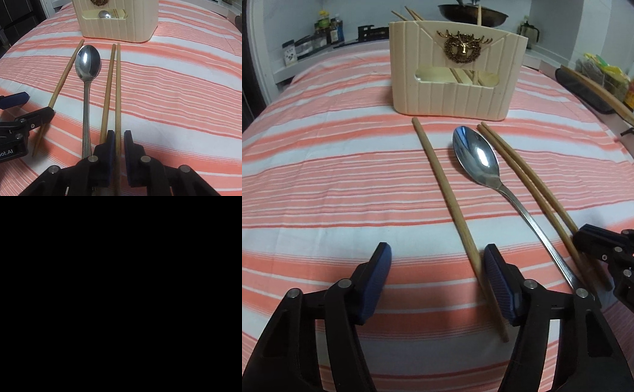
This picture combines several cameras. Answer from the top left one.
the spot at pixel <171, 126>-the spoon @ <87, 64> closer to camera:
The spot at pixel <171, 126>
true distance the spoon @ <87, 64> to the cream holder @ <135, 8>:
117 millimeters
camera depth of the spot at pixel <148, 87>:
157 millimeters
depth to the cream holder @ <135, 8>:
164 millimeters
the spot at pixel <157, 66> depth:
178 millimeters
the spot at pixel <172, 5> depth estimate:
372 millimeters
